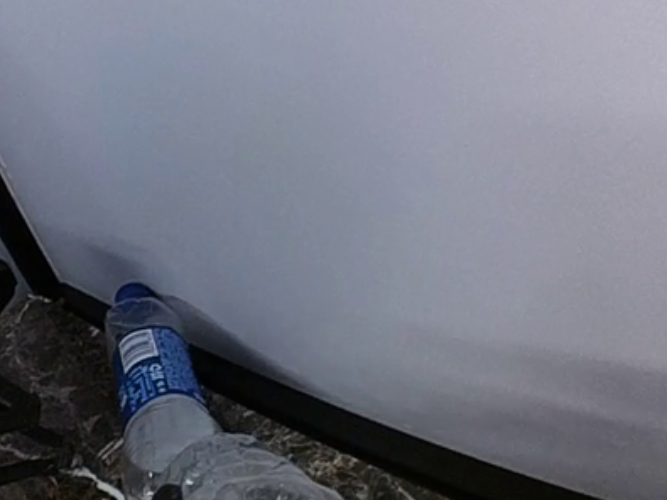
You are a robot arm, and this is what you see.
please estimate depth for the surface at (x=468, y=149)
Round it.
It's 0.20m away.
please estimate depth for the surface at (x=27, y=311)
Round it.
It's 0.54m away.
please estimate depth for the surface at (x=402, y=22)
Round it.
It's 0.18m away.
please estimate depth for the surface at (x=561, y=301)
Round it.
It's 0.21m away.
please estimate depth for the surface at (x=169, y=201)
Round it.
It's 0.35m away.
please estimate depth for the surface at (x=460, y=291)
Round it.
It's 0.24m away.
